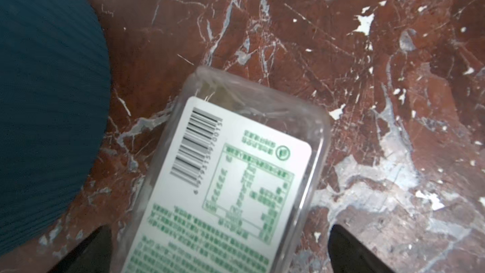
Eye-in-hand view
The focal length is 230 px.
### Where does the white barcode label seen at (187, 169) sit laterally compared with the fingertips?
Left 1.2 cm.

### Vertical misalignment, gripper frame, to the white barcode label seen at (187, 169): how much and which way?
A. up 2.6 cm B. down 2.6 cm
A.

### Tell me how far into the scene the white barcode label seen at (187, 169) sits, measured from the camera.
A. 9.2 cm B. 44.6 cm C. 98.0 cm D. 20.3 cm
A.

